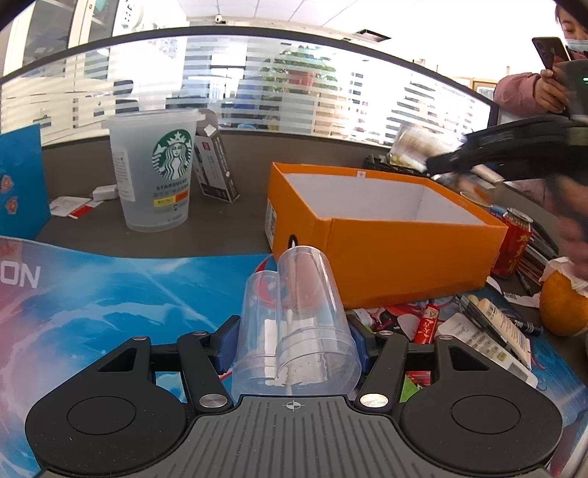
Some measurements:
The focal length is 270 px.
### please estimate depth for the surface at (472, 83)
338.7 centimetres

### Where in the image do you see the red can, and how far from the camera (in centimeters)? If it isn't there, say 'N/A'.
(515, 243), 34.9 centimetres

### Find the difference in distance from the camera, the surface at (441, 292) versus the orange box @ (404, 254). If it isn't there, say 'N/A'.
5.0 centimetres

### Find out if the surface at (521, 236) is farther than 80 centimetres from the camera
No

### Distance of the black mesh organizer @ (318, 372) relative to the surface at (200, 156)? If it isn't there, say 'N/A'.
N/A

